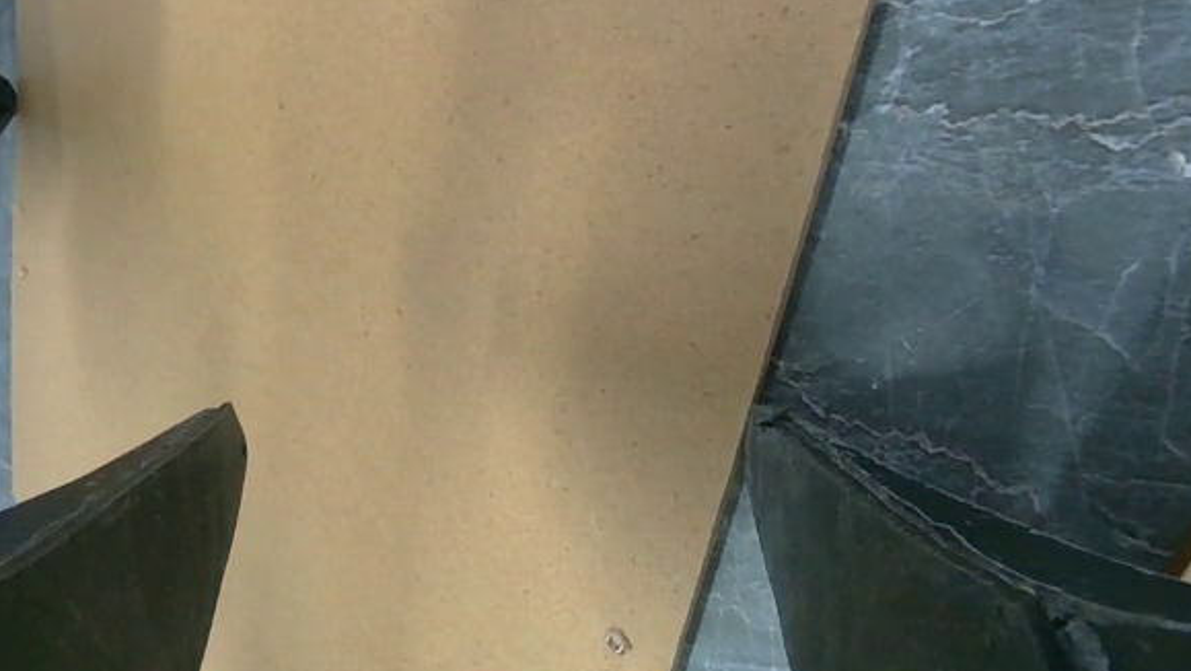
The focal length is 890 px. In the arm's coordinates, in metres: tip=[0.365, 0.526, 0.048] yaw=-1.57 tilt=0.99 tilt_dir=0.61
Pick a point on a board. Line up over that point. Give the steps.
Board: at (457, 200)
Going straight down, the gripper lands at: (603, 396)
Error right in the picture ≈ -0.037 m
Error up in the picture ≈ 0.038 m
Picture right, in the arm's axes = (cos(yaw), sin(yaw)) = (cos(-1.57), sin(-1.57)) = (0.001, -1.000)
Picture up, in the arm's axes = (-sin(yaw), cos(yaw)) = (1.000, 0.001)
Move = error right × picture right + error up × picture up = -0.037 × (0.001, -1.000) + 0.038 × (1.000, 0.001) = (0.038, 0.037) m
Goal = tip + move = (0.365, 0.526) + (0.038, 0.037) = (0.403, 0.563) m
Length of the move = √(0.038² + 0.037²) = 0.053 m
Already lined up (within 0.02 m)? 0.053 ≥ 0.02, so no
